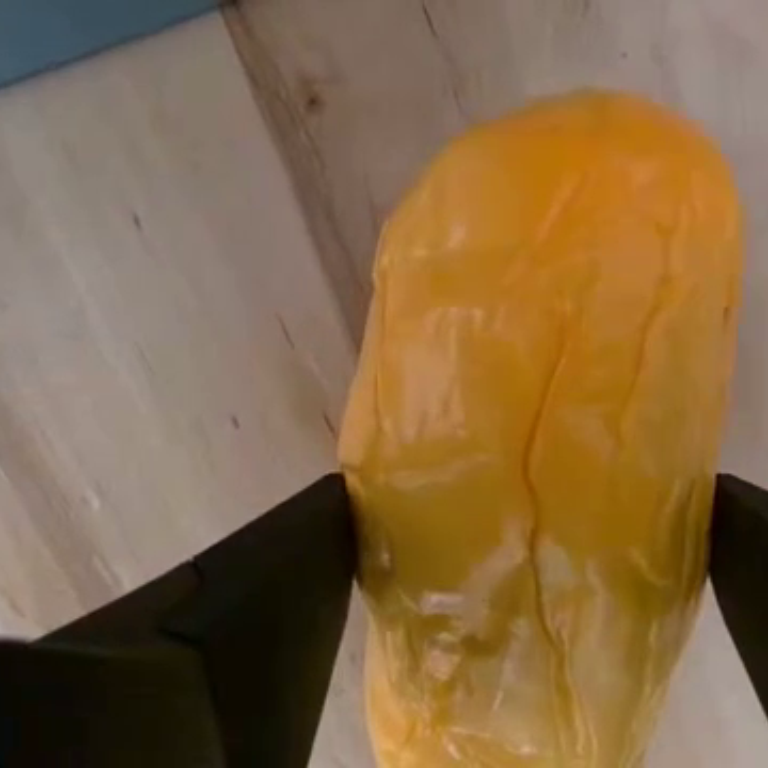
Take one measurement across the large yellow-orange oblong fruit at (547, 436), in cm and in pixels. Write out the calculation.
Physical span ≈ 4.9 cm
Edges: (348, 411), (714, 458)
Span in the image = √((714 - 348)² + (458 - 411)²) = 369 px
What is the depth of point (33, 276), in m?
0.130
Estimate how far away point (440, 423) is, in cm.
8.6
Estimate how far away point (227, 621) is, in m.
0.063
